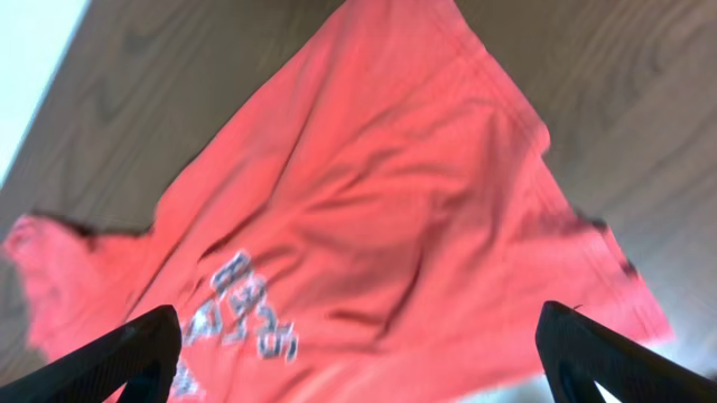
**Does the camera see the spot at pixel [154, 315] from a shorter distance than the spot at pixel [252, 272]? (yes/no)**
Yes.

**From the camera, how far is the spot at pixel [711, 128] (cm)?**
28.6

**How far is the spot at pixel [562, 329] from me, looking through this camera (cm)?**
8.4

**For this photo, is the spot at pixel [215, 101] or the spot at pixel [709, 208] closer to the camera?**
spot at pixel [709, 208]

**I need to know if the spot at pixel [131, 19] is closer than 20 cm to the camera. (yes/no)**
No.

**Distance between the spot at pixel [562, 329] and the spot at pixel [252, 272] please
In cm, please.**
36.6

